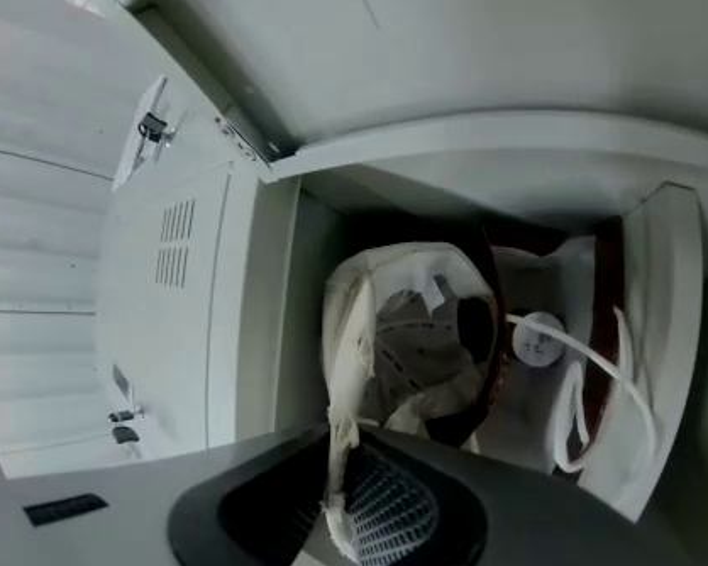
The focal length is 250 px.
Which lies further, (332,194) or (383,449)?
(332,194)

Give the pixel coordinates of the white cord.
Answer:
(613, 371)

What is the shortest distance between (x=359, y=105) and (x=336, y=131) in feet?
0.054

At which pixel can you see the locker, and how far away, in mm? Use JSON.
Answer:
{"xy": [268, 287], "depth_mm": 133}

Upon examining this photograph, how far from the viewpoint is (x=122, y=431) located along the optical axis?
154 millimetres

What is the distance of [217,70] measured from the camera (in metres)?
0.079

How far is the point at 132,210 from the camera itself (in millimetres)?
242

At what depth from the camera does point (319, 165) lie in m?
0.106

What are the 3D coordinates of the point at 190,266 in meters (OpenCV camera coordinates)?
(-0.109, -0.012, 0.153)

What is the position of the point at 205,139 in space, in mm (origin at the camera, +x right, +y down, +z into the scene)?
(-110, -110, 164)

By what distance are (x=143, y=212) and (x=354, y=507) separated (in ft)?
1.021

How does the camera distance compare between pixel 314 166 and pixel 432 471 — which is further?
pixel 314 166

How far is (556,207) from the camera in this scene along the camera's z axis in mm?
152

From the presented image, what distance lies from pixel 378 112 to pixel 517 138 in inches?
2.03

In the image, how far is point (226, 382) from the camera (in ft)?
0.414

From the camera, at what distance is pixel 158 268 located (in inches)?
7.18

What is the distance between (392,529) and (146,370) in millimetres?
240

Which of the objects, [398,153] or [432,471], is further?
[398,153]

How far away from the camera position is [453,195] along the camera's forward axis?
16.7 cm
